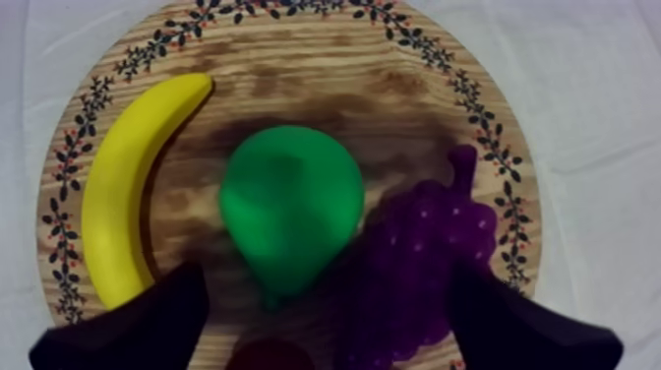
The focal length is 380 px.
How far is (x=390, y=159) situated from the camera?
0.216m

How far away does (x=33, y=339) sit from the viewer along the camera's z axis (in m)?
0.171

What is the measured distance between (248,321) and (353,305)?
0.060m

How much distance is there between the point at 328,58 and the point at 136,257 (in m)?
0.152

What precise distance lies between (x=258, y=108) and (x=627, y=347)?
0.335 metres

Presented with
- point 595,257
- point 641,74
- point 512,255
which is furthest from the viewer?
point 641,74

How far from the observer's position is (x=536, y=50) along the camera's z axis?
24.4 centimetres

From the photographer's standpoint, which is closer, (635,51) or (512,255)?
(512,255)

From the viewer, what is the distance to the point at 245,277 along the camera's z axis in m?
0.197

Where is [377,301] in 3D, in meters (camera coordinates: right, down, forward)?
(0.016, 0.053, 0.171)

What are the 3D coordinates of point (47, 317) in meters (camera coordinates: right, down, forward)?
(-0.182, 0.081, 0.175)

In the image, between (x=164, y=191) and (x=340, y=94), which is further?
(x=340, y=94)

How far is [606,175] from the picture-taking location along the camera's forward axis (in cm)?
24.1

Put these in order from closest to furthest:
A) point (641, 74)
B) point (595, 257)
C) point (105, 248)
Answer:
point (105, 248) → point (595, 257) → point (641, 74)

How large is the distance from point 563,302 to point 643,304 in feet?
0.340

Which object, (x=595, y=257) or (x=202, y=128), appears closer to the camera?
(x=202, y=128)

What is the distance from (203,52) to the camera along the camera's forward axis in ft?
0.668

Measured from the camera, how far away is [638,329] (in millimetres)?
234

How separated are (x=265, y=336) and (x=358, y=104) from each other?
5.50 inches

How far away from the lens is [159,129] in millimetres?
176

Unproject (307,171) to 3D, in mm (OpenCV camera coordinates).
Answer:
(-14, -6, 154)

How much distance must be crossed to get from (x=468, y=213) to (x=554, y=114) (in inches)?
5.17

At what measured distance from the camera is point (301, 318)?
19.7 centimetres
